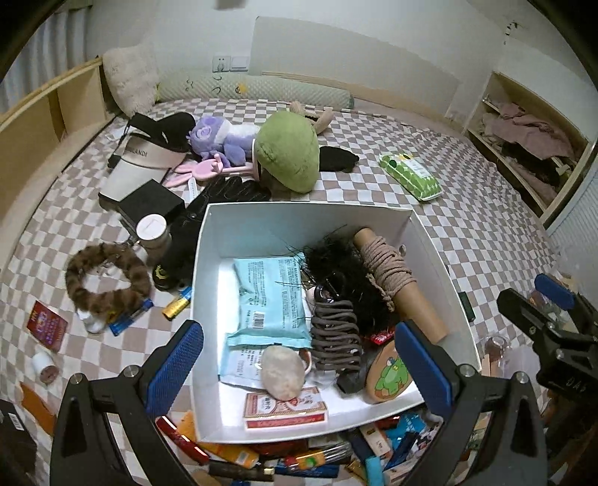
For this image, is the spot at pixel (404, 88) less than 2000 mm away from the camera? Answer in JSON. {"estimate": true}
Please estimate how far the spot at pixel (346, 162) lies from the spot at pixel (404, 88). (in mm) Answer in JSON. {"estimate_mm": 902}
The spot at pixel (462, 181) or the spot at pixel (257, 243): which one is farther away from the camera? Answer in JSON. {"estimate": "spot at pixel (462, 181)"}
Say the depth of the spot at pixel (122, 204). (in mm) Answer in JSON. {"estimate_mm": 341}
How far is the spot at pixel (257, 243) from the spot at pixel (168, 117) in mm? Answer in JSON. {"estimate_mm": 384}
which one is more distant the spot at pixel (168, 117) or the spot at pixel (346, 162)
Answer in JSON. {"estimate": "spot at pixel (346, 162)"}
